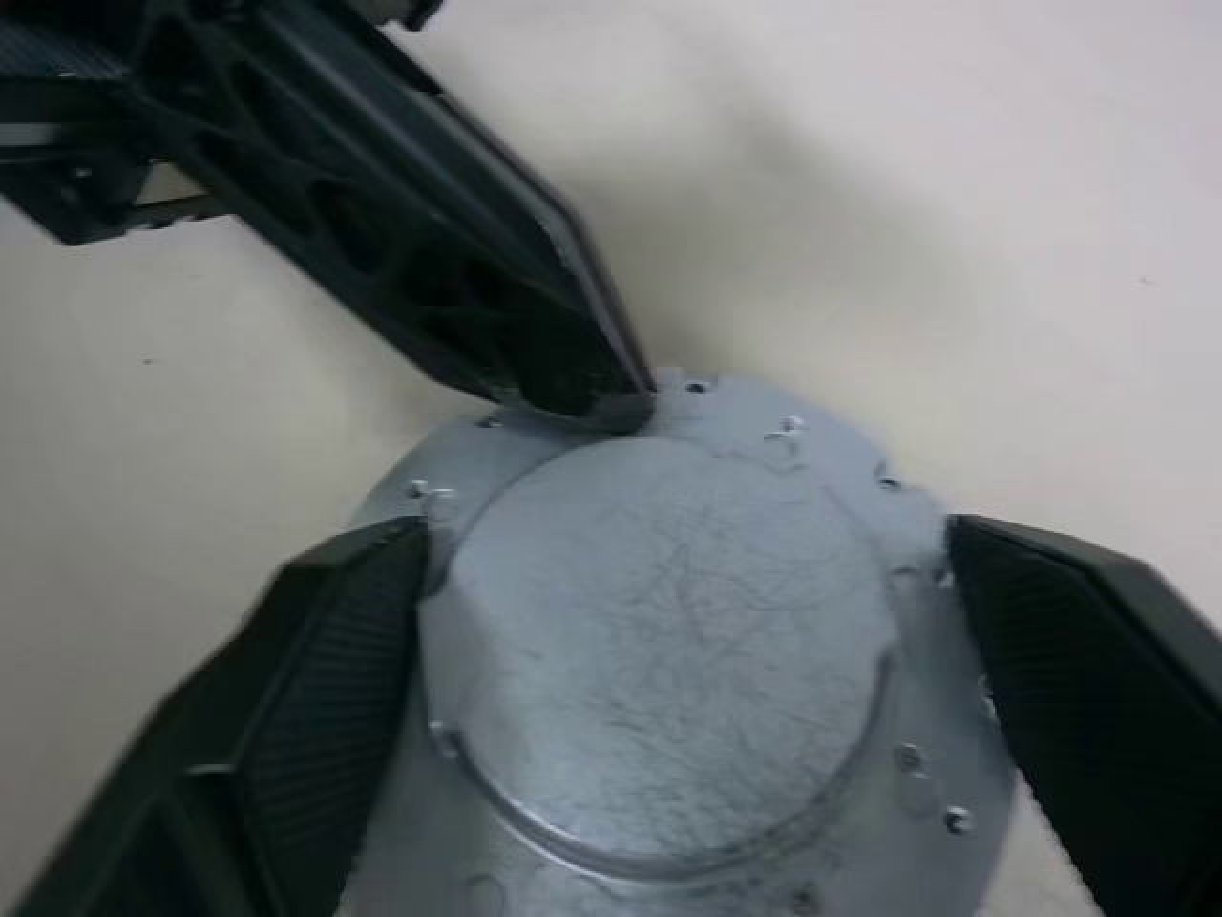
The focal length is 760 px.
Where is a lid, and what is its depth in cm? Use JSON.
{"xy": [291, 106], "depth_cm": 8.1}
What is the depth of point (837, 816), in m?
0.077
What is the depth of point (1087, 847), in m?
0.070
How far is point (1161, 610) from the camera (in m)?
0.066
